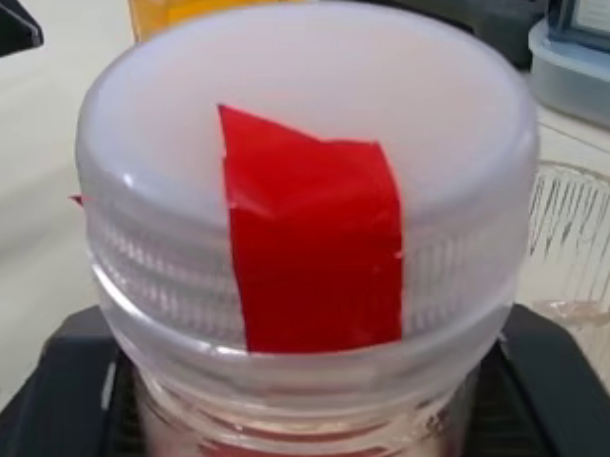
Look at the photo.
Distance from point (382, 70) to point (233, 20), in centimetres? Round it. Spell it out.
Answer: two centimetres
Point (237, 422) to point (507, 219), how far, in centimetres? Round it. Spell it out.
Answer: three centimetres
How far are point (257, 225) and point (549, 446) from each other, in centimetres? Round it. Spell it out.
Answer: three centimetres
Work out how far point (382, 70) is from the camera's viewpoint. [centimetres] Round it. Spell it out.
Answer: seven centimetres
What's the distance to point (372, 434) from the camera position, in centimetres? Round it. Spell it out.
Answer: seven centimetres
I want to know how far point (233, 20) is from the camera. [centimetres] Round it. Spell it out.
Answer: eight centimetres
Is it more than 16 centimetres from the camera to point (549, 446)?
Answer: no
